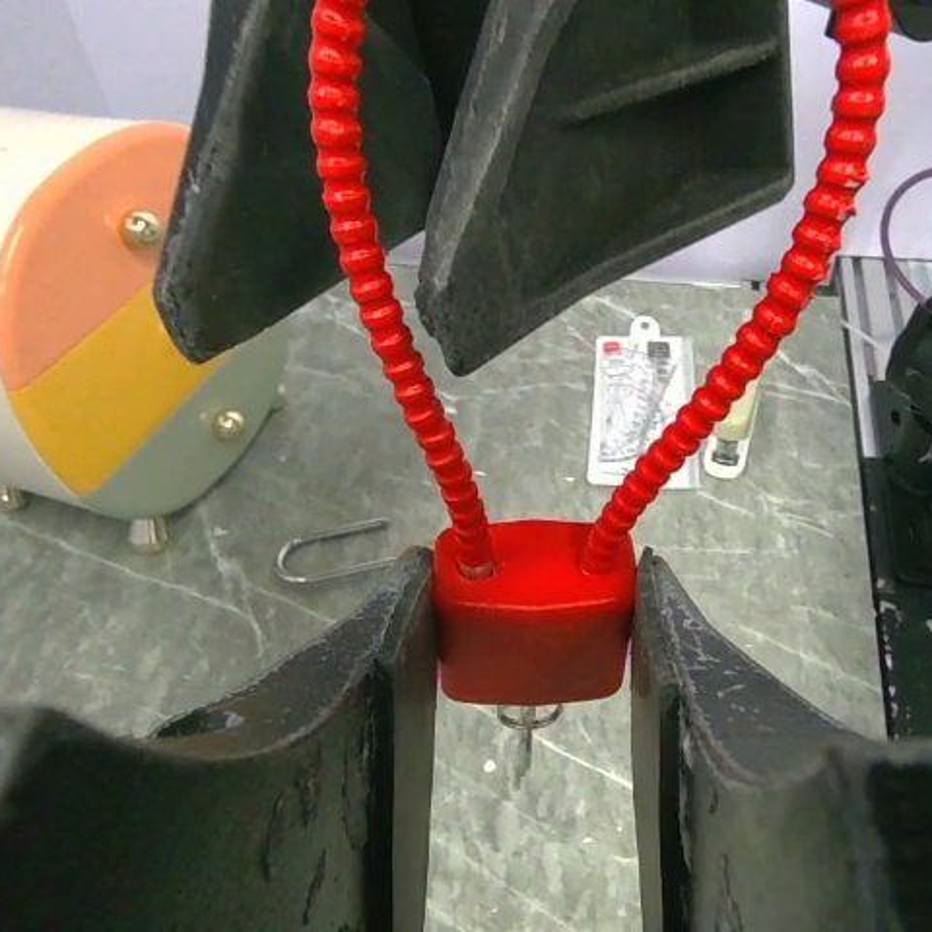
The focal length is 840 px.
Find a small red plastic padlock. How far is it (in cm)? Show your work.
Position in the image: (538, 620)
Opposite edges: (534, 521), (534, 705)
Size in the image = 705 - 521 = 184 px
True size ≈ 3.0 cm
Distance from the camera = focal length × true size / size in the image = 840 × 3.0 / 184 = 13.7 cm
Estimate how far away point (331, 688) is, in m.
0.085
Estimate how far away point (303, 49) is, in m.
0.135
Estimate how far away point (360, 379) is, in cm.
70.4
